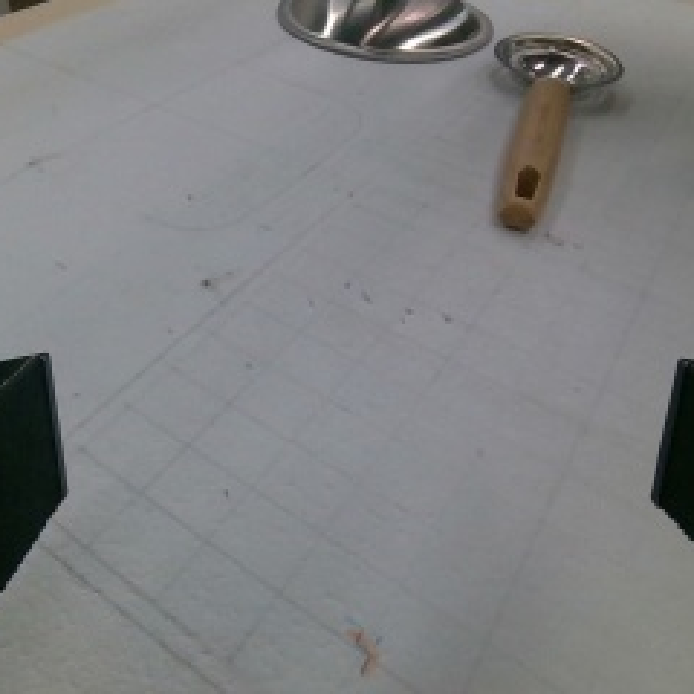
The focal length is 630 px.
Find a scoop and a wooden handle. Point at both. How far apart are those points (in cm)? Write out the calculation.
Scoop: at (562, 65), depth ≈ 38.5 cm
Wooden handle: at (530, 166), depth ≈ 29.0 cm
Gap across the image ≈ 10.6 cm
Depth gap = 38.5 − 29.0 = 9.5 cm
Distance = √(gap across the image² + depth gap²) = √(10.6² + 9.5²) = 14.2 cm
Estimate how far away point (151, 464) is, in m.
0.179
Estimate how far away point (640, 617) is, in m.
0.155
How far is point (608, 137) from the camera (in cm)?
34.9
